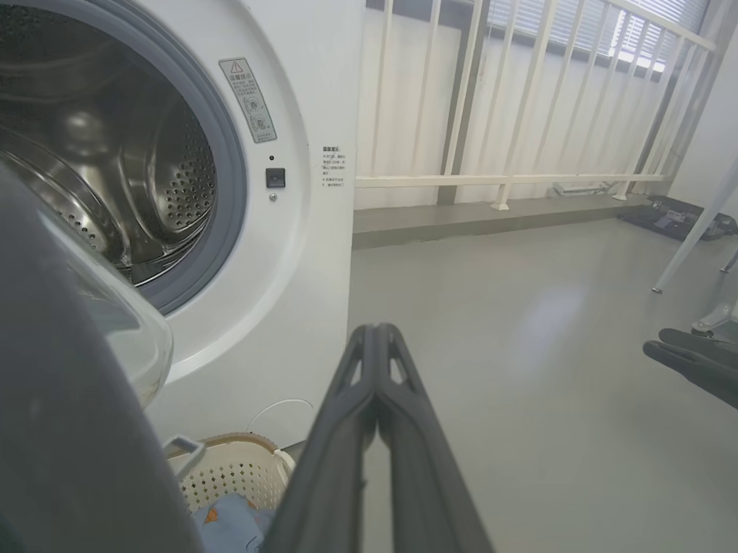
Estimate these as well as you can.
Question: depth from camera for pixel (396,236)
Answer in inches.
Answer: Approx. 57.3 inches

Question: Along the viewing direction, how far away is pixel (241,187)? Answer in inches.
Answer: Approx. 16.2 inches

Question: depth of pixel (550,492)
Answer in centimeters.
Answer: Approx. 59.3 centimeters

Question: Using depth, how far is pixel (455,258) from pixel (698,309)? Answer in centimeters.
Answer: Approx. 78.9 centimeters

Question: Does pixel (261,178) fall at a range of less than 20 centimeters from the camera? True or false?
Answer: False

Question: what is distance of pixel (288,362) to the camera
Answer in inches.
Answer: Approx. 21.0 inches

